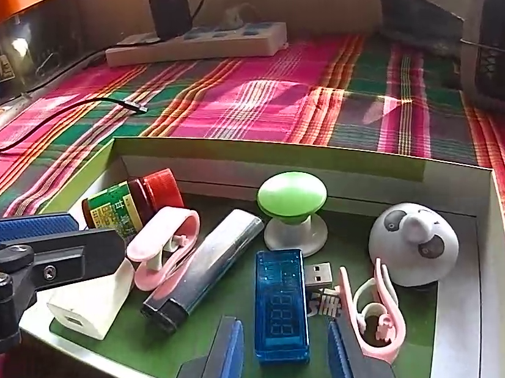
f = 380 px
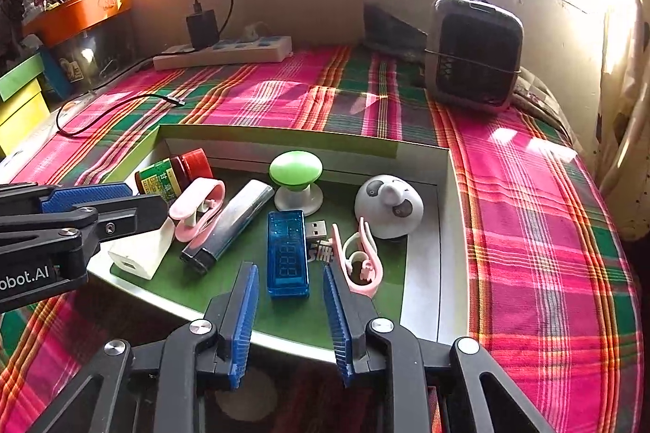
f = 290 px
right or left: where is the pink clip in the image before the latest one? left
